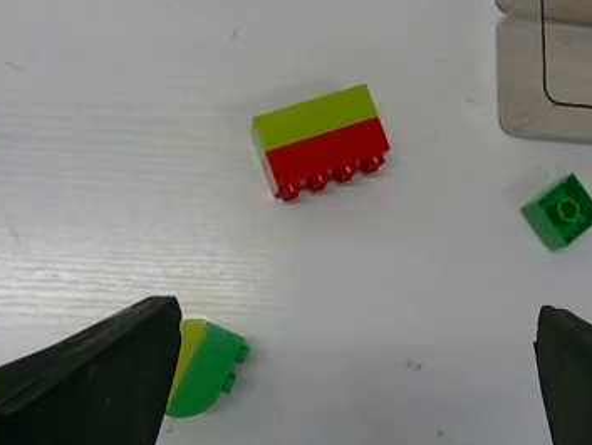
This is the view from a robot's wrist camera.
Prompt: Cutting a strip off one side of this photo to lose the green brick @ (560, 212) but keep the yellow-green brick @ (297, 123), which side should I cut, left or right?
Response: right

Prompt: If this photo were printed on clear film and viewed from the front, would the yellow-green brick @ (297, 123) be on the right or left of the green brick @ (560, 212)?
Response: left

